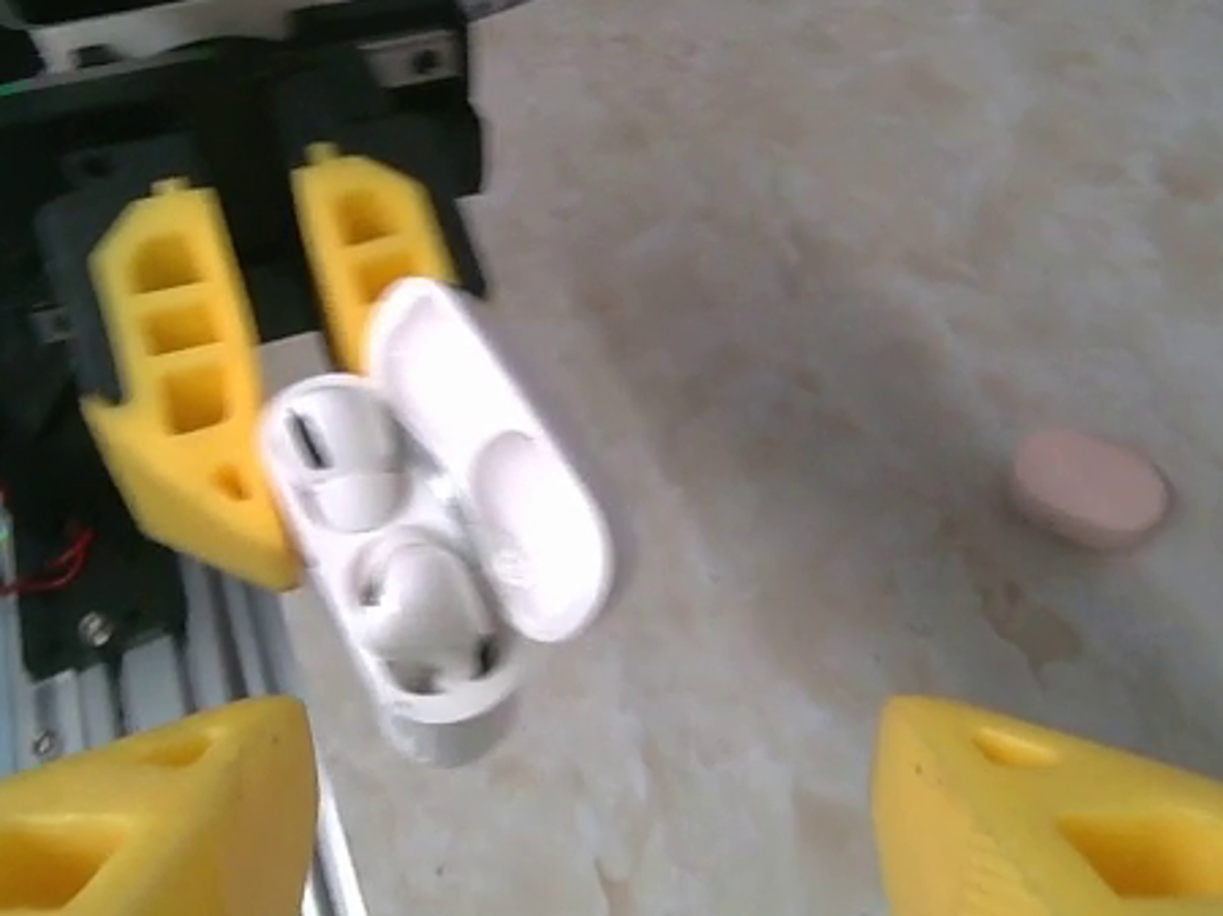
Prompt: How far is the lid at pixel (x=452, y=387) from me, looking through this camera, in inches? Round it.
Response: ~6 inches.

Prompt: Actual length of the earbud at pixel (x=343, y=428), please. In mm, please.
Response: ~21 millimetres.

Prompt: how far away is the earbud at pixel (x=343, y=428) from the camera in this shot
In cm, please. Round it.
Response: ~15 centimetres.

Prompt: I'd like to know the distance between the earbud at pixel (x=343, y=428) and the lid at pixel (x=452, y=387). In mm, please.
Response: ~16 millimetres.

